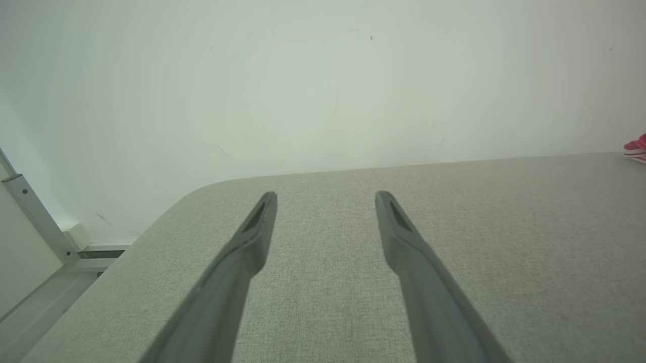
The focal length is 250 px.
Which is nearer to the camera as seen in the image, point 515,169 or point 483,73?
point 515,169

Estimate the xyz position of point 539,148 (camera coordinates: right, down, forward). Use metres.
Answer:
(0.582, -0.115, 0.643)

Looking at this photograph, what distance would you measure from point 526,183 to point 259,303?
16.46 inches

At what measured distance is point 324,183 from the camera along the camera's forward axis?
1.451 ft

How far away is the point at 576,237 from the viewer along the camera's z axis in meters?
0.262

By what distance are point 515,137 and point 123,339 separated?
2.797 feet

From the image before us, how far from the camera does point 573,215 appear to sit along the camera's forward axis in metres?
0.291

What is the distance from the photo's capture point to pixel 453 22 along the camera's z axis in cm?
52.3

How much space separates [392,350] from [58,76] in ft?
3.004

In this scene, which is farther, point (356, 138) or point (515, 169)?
point (356, 138)

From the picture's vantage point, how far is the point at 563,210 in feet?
0.987

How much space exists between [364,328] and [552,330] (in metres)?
0.151

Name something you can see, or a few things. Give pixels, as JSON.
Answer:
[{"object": "garment", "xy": [637, 148]}]

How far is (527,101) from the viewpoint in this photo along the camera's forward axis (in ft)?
1.941

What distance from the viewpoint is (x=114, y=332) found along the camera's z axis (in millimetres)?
227

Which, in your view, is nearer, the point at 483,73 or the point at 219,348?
the point at 219,348

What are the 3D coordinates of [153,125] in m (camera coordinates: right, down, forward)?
(-0.445, -0.174, 0.631)

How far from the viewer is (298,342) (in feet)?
0.669
